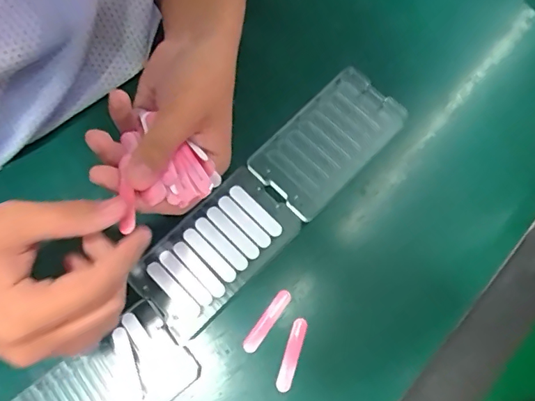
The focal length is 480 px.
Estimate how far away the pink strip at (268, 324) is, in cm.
34.8
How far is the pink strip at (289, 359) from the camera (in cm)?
34.2
